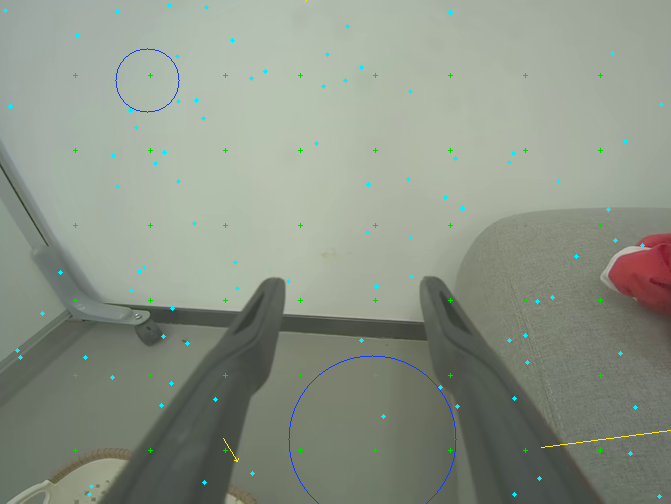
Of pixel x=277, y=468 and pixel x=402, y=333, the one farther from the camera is pixel x=402, y=333.
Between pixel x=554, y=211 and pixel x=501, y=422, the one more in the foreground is pixel x=501, y=422.
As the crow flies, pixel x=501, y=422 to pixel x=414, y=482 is 54 centimeters.
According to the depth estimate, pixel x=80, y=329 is 90 centimeters from the camera.
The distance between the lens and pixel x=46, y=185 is 76 centimeters.
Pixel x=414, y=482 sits 49 centimeters from the camera.
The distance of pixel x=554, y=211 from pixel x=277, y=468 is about 58 centimeters.
